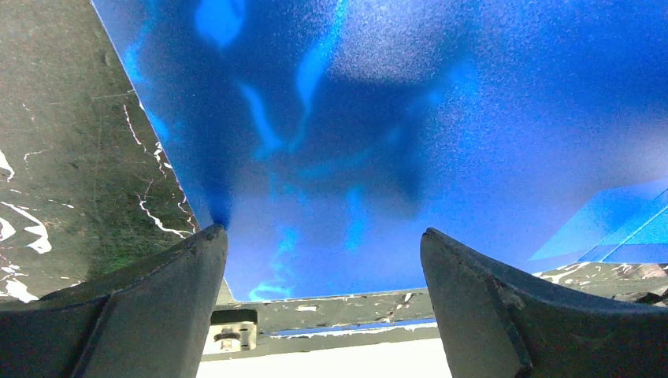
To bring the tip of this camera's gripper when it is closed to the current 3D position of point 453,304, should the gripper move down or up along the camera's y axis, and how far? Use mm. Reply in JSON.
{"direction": "down", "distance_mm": 19}

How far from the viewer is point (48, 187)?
0.389 ft

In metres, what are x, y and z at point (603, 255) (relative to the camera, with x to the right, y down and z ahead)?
(0.195, 0.044, 0.237)

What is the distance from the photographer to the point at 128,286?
0.081m

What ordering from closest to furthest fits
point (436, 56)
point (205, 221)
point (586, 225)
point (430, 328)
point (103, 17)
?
point (103, 17), point (436, 56), point (205, 221), point (586, 225), point (430, 328)

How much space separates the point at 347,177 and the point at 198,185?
0.057m

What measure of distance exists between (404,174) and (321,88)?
55 mm

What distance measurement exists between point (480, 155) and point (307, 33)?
0.086 meters

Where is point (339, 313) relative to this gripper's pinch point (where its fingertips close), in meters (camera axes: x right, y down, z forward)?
(0.011, 0.078, 0.120)

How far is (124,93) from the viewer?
9.5cm

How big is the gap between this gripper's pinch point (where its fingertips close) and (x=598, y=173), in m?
0.132

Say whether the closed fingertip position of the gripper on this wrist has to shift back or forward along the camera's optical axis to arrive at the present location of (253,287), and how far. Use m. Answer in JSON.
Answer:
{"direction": "forward", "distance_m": 0.053}

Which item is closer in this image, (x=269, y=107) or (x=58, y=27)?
(x=58, y=27)

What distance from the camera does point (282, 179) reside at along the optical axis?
5.19 inches

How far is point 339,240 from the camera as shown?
6.79 inches

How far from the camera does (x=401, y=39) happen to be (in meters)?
0.094

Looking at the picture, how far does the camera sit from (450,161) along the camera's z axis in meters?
0.137

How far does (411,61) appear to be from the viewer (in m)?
0.100

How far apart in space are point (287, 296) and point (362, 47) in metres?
0.169

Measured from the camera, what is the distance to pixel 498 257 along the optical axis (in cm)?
21.3

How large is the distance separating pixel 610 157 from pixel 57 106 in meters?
0.209

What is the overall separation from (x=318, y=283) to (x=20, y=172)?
15.2cm

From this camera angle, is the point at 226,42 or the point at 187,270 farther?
the point at 187,270

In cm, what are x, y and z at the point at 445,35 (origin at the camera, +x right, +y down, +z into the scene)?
(3.3, -4.4, 9.4)

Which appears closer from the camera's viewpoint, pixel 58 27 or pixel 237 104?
pixel 58 27

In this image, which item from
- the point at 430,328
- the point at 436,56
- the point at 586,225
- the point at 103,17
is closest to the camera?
the point at 103,17

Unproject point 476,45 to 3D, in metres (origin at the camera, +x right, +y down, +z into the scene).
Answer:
(0.043, -0.043, 0.098)
